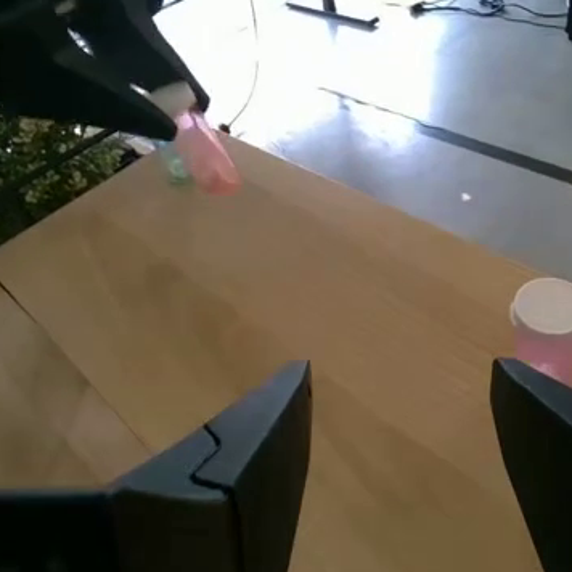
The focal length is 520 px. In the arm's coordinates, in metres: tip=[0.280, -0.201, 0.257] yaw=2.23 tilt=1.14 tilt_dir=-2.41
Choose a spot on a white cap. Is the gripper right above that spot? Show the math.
White cap: pixel (551, 302)
Going straight down, the gripper lands at: (440, 561)
Error right in the picture ≈ 0.050 m
Error up in the picture ≈ 0.066 m
Picture right, in the arm's axes = (cos(yaw), sin(yaw)) = (cos(2.23), sin(2.23)) = (-0.612, 0.790)
Picture up, in the arm's axes = (-sin(yaw), cos(yaw)) = (-0.790, -0.612)
Move = error right × picture right + error up × picture up = 0.050 × (-0.612, 0.790) + 0.066 × (-0.790, -0.612) = (-0.083, -0.001) m
Goal = tip + move = (0.280, -0.201) + (-0.083, -0.001) = (0.197, -0.202) m
Length of the move = √((-0.083)² + (-0.001)²) = 0.083 m
Lined up (within 0.02 m)? 0.083 ≥ 0.02, so no
